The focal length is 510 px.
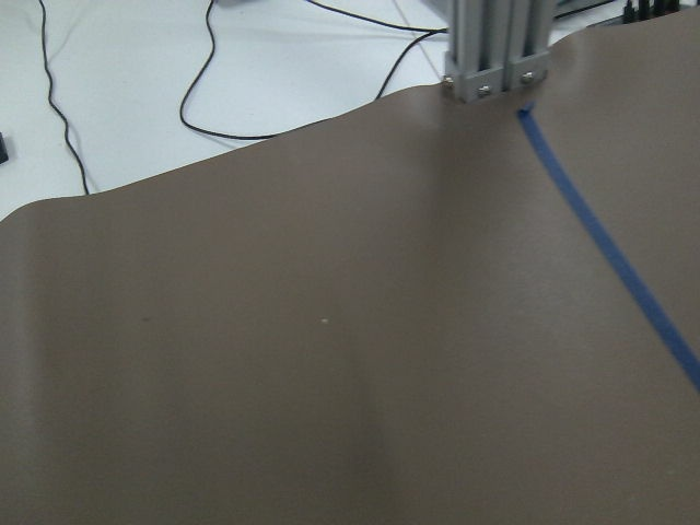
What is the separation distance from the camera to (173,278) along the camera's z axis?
0.33 meters

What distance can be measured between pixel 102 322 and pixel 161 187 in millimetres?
105

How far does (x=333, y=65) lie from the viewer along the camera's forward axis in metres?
0.53

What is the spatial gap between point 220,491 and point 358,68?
422mm

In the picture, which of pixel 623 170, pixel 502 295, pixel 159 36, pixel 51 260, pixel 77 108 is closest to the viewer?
pixel 502 295

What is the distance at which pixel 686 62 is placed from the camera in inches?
13.62

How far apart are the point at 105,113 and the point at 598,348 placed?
0.54m

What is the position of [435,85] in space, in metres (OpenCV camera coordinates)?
(0.063, -0.131, 0.372)

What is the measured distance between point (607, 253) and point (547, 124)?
0.10 meters

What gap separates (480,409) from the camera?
0.26m

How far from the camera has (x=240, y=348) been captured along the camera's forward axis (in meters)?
0.30

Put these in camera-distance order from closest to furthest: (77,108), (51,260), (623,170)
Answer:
(623,170) < (51,260) < (77,108)

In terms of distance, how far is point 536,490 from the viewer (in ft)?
0.78

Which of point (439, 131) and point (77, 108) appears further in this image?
point (77, 108)

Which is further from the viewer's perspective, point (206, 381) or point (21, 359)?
point (21, 359)

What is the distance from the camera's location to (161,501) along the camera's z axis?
263 mm

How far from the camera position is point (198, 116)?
1.752 feet

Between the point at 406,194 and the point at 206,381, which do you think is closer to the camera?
the point at 206,381

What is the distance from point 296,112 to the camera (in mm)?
509

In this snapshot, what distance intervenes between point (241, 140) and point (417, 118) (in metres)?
0.21

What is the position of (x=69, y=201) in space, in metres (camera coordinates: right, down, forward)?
(-0.208, -0.046, 0.375)

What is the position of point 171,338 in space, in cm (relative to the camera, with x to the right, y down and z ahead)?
(-10.8, 4.5, 30.7)

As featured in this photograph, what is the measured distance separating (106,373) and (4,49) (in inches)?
22.21
